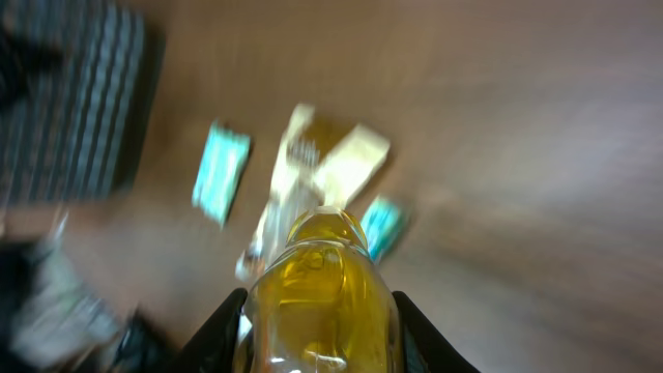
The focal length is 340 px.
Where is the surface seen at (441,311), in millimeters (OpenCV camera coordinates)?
(106, 119, 313)

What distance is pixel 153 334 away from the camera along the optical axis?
1.911 ft

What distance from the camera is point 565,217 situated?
0.265 meters

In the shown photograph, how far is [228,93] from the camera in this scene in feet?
1.666

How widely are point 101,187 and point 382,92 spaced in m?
0.545

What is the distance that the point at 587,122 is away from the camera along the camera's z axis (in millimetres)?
260

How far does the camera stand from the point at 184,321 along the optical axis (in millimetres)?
536

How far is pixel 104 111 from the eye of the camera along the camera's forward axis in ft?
1.845

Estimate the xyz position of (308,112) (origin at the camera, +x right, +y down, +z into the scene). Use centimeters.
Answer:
(-2.5, -8.9, 41.3)

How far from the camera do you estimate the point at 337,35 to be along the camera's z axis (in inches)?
15.77

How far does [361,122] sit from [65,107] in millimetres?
466

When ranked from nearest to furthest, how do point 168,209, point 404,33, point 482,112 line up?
point 482,112
point 404,33
point 168,209

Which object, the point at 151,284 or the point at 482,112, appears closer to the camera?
the point at 482,112

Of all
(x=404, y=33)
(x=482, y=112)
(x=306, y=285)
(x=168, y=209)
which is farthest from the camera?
(x=168, y=209)

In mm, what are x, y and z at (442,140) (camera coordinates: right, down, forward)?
(110, -43, 323)

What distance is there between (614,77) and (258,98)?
38.5cm

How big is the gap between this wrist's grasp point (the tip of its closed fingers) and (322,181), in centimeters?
24.1

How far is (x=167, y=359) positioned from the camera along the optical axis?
1.758 feet

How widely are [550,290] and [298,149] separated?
10.38 inches

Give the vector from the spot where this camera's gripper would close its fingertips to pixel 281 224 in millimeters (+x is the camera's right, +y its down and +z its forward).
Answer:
(-53, 10, 289)

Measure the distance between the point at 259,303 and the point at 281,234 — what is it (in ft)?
1.008

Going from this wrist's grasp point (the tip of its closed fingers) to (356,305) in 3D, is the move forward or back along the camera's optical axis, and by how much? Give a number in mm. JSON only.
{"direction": "back", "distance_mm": 18}

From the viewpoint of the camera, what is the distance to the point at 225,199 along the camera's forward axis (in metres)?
0.472

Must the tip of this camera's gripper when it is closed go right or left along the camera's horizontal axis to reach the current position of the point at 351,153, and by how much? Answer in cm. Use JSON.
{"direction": "right", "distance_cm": 2.3}

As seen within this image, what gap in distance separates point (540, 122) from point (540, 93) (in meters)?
0.025

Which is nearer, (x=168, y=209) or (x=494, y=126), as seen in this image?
(x=494, y=126)

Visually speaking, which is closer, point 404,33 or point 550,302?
point 550,302
